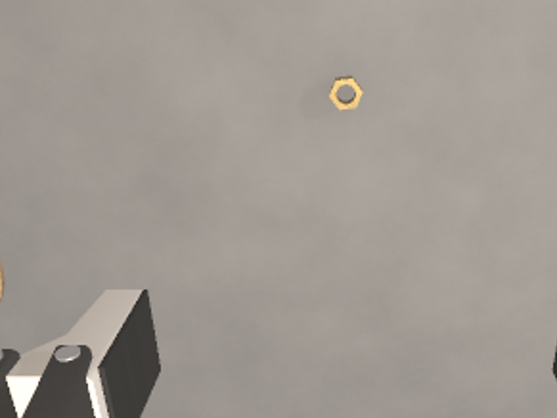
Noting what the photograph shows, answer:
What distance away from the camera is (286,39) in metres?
0.355

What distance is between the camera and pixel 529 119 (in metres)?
0.360

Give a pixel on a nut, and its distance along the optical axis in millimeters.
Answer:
(345, 102), 360 millimeters

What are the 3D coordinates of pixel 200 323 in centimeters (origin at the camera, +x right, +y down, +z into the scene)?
(-5.0, 7.5, 42.9)

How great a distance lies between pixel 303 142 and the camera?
37.6 centimetres

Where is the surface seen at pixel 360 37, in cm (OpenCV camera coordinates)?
(4.5, -9.2, 35.1)

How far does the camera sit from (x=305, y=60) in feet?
1.176

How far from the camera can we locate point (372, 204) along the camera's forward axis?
0.387m

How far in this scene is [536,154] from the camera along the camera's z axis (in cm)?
36.7

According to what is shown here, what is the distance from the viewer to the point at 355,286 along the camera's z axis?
1.345ft

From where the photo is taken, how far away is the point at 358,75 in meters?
0.359

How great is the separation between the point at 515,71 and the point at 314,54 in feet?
0.366
